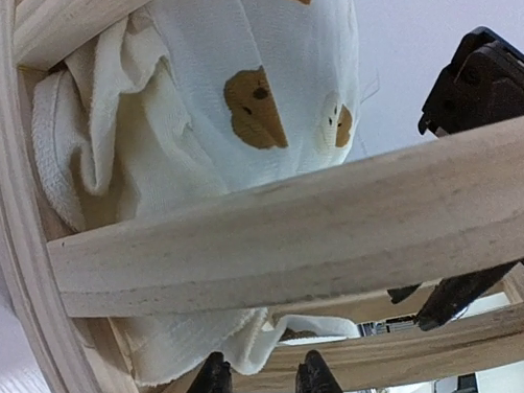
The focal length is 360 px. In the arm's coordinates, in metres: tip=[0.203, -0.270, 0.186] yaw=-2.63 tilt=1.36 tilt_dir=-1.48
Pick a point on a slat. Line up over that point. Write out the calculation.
Slat: pixel (492, 194)
Where the gripper would land: (156, 370)
Gap right in the picture: about -0.037 m, ignoring height (the point only appears right of the landing spot because of the viewpoint)
Gap up in the picture: about 0.015 m
Picture right, in the arm's axes = (cos(yaw), sin(yaw)) = (cos(-2.63), sin(-2.63)) = (-0.872, -0.490)
Picture up, in the arm's axes = (-sin(yaw), cos(yaw)) = (0.490, -0.872)
Move = gap right * picture right + gap up * picture up = -0.037 * (-0.872, -0.490) + 0.015 * (0.490, -0.872) = (0.040, 0.005) m
New position = tip + move = (0.203, -0.270) + (0.040, 0.005) = (0.243, -0.265) m
Distance to move = sqrt(0.040^2 + 0.005^2) = 0.040 m
Already lined up (within 0.02 m)? 0.040 >= 0.02, so no
